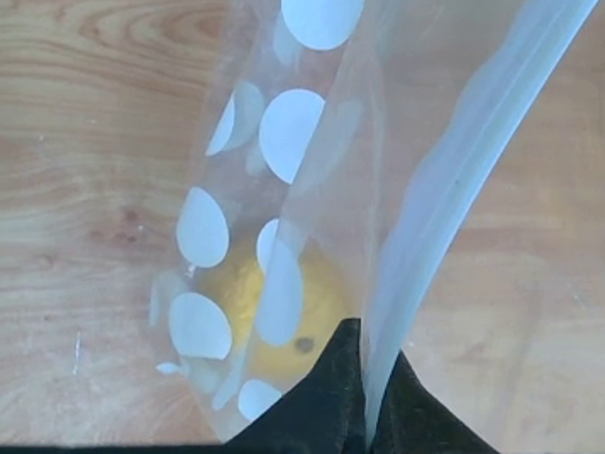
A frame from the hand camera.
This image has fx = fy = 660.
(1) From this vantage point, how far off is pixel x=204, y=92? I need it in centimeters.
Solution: Looking through the camera, pixel x=204, y=92 is about 34.6 cm away.
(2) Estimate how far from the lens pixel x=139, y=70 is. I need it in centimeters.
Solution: From where the picture was taken, pixel x=139, y=70 is about 34.3 cm away.
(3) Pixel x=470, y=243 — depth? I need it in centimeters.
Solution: The camera is separated from pixel x=470, y=243 by 36.1 cm.
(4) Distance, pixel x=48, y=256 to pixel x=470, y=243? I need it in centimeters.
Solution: Between pixel x=48, y=256 and pixel x=470, y=243, the distance is 21.8 cm.
